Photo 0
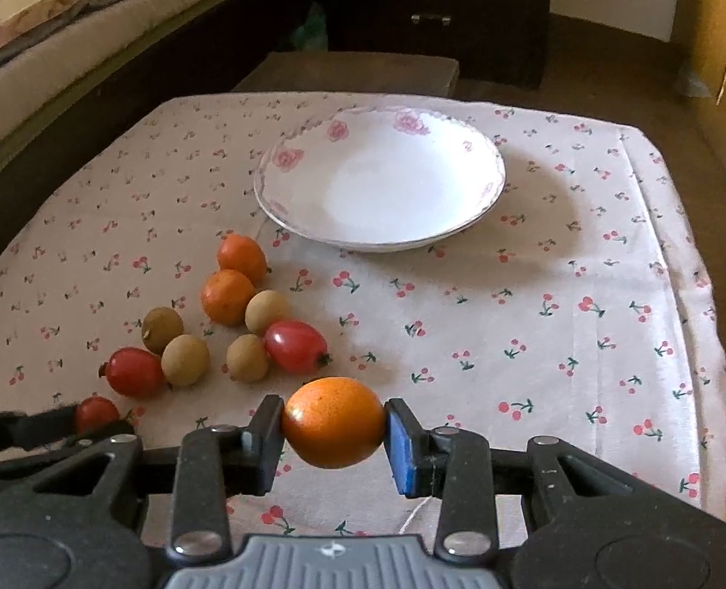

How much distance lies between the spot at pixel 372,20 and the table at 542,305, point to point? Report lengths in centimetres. 97.1 cm
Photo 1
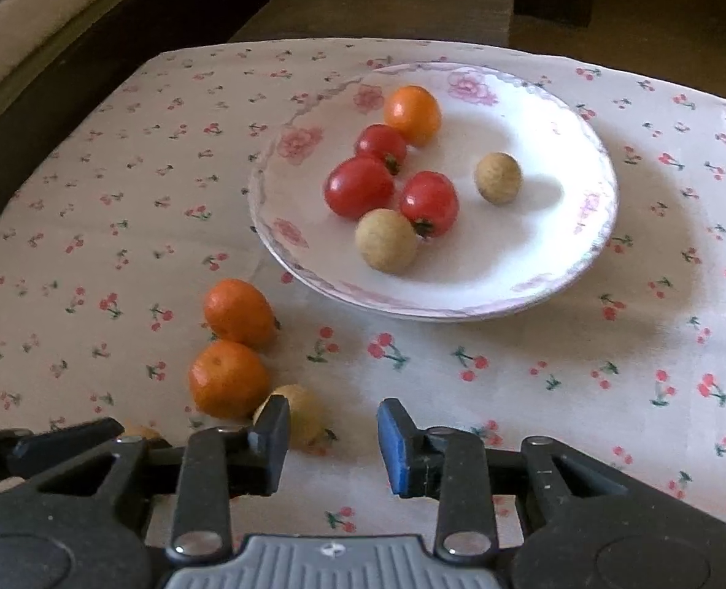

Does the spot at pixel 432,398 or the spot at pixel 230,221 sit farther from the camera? the spot at pixel 230,221
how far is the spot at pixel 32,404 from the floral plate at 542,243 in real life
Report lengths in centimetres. 28.9 cm
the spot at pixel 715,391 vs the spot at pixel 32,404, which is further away the spot at pixel 32,404
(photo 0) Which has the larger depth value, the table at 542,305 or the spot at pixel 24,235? the spot at pixel 24,235
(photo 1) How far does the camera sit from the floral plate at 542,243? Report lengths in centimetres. 21.0 cm
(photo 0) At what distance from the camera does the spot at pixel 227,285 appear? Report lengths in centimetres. 26.9 cm
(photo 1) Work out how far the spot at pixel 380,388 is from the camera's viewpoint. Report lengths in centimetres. 19.5 cm
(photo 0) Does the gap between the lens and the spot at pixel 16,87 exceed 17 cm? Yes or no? yes
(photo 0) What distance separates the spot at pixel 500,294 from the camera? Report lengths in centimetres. 28.2 cm
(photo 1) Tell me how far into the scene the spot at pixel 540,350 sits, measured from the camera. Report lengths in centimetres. 19.3 cm
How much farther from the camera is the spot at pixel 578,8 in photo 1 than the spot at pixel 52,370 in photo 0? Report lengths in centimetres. 49.8 cm
